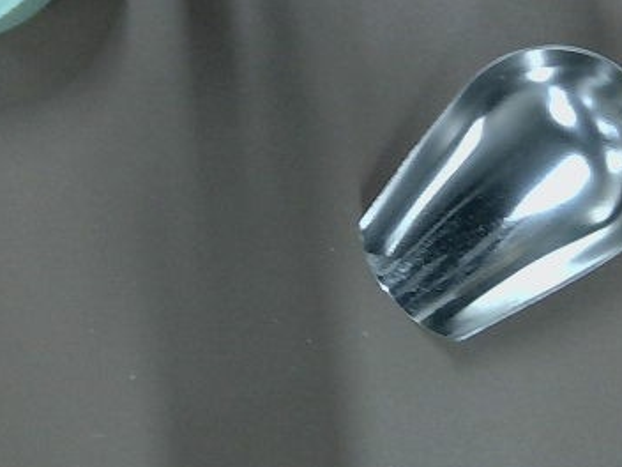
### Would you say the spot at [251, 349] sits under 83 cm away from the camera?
yes

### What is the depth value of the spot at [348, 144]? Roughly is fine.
The camera is separated from the spot at [348, 144] by 0.39 m.

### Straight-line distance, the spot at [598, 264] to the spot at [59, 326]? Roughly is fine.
The vector from the spot at [598, 264] to the spot at [59, 326] has a length of 0.26 m.

